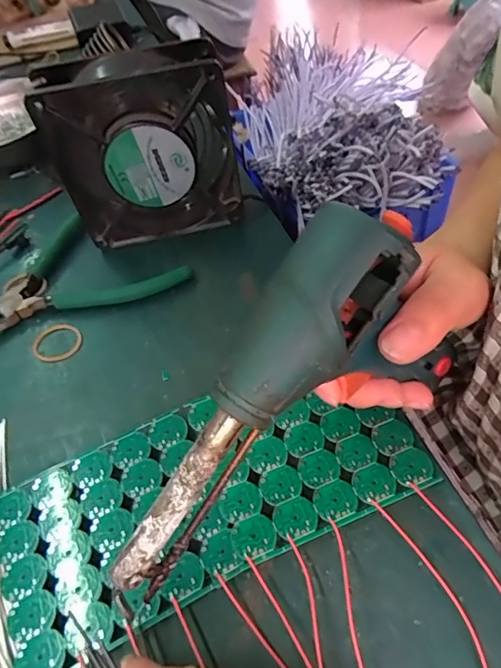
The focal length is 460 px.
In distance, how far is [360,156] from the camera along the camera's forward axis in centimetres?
78.6

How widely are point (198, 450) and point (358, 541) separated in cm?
10.3

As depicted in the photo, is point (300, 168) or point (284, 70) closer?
point (300, 168)

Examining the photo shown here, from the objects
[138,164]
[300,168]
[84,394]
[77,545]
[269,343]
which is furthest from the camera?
[300,168]

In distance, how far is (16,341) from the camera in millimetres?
332

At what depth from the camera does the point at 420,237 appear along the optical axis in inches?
40.22

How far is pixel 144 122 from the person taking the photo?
30.7 cm

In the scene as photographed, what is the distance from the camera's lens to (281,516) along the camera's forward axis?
0.221 metres

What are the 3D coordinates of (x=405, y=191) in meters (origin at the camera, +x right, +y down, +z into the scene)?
(0.271, -0.247, 0.809)

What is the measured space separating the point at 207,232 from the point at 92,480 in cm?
21.4

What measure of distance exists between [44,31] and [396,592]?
0.781m

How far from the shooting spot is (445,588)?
20.1 centimetres

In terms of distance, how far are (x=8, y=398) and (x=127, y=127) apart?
0.187 meters

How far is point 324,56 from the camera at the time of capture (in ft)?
4.038

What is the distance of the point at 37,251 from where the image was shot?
386mm

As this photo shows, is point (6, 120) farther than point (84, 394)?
Yes

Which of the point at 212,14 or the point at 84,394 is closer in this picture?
the point at 84,394

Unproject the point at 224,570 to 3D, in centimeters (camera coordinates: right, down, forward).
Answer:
(-1.2, 10.9, 21.0)

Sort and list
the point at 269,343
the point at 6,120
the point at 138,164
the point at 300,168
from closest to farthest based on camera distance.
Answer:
the point at 269,343 → the point at 138,164 → the point at 6,120 → the point at 300,168

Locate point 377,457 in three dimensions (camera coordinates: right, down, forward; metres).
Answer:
(0.066, 0.064, 0.236)

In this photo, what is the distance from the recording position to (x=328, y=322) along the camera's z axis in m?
0.158

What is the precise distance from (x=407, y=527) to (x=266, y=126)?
117.9cm

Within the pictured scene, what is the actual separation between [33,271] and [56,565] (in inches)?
8.77
